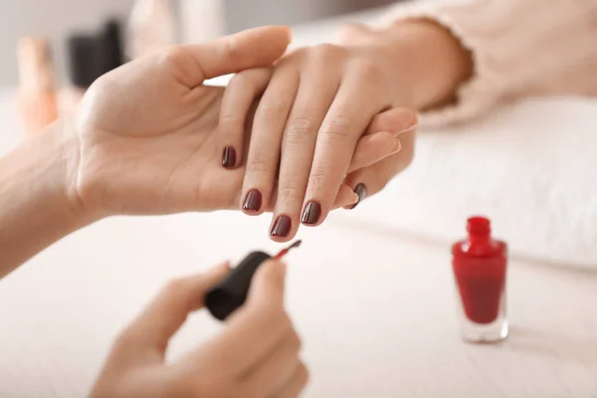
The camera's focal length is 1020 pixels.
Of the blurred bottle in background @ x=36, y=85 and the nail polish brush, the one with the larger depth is the blurred bottle in background.
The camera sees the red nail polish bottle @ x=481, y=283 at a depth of 46.9 centimeters.
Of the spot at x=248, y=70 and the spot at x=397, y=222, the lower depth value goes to the spot at x=248, y=70.
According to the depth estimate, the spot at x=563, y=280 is 51.9 centimeters from the camera.
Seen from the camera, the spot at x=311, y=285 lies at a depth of 53.4 centimeters.
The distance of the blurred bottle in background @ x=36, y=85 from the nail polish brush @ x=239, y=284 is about 54.7 centimeters.
